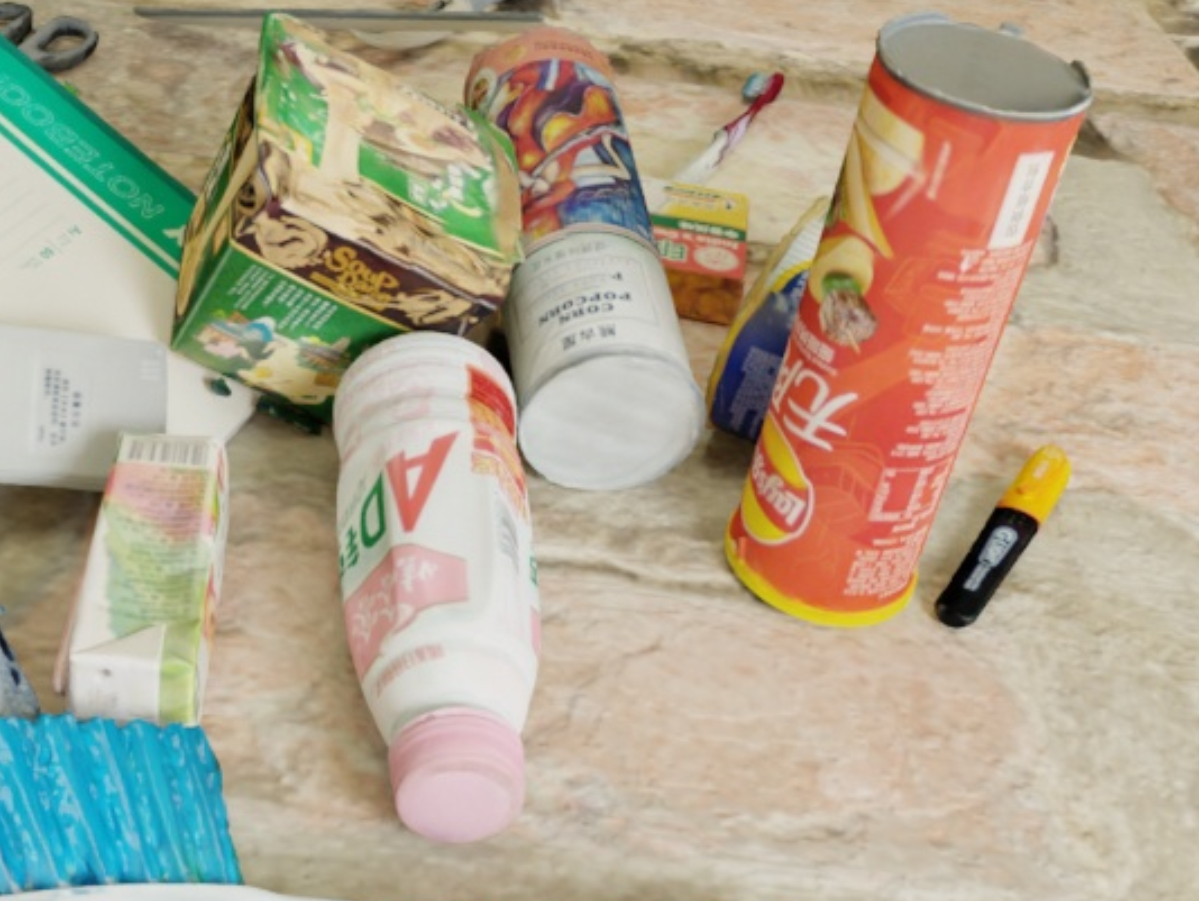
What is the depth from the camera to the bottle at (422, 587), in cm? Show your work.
Opposite edges: (419, 332), (458, 841)
Physical size across the line of sight ≈ 17.1 cm
Size in the image = √((458 - 419)² + (841 - 332)²) = 510 px
Focal length ≈ 2060 px
Depth = focal length · physical size / size in the image = 2060 · 17.1 / 510 = 69.1 cm
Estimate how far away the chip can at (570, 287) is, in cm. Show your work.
Opposite edges: (547, 26), (623, 489)
Physical size across the line of sight ≈ 19.3 cm
Size in the image = √((623 - 547)² + (489 - 26)²) = 469 px
Depth = focal length · physical size / size in the image = 2060 · 19.3 / 469 = 84.8 cm
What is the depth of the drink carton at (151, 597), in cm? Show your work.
Opposite edges: (166, 434), (124, 720)
Physical size across the line of sight ≈ 9.4 cm
Size in the image = √((166 - 124)² + (720 - 434)²) = 289 px
Depth = focal length · physical size / size in the image = 2060 · 9.4 / 289 = 67.0 cm
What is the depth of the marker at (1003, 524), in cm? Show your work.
Opposite edges: (1063, 450), (945, 625)
Physical size across the line of sight ≈ 8.0 cm
Size in the image = √((1063 - 945)² + (625 - 450)²) = 211 px
Depth = focal length · physical size / size in the image = 2060 · 8.0 / 211 = 78.1 cm
